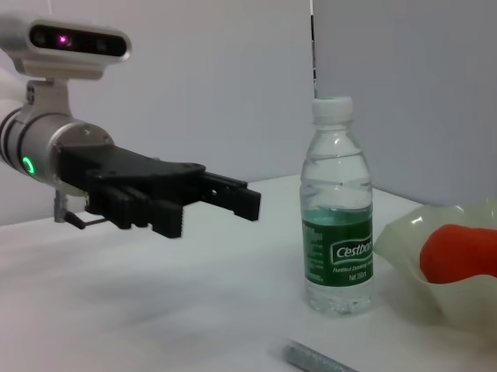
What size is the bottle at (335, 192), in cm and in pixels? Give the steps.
Real size: about 17.6 cm
Edge pixels: (331, 98), (341, 315)
Size in pixels = sqrt((341 - 331)^2 + (315 - 98)^2) = 217 px
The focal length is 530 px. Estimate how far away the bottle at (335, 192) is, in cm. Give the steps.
Depth = focal length * real size / size in pixels = 530 * 17.6 / 217 = 43.0 cm
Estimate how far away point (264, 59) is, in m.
0.888
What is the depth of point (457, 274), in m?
0.419
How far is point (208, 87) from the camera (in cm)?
86.4
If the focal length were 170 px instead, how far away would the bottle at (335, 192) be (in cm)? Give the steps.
Depth = focal length * real size / size in pixels = 170 * 17.6 / 217 = 13.8 cm
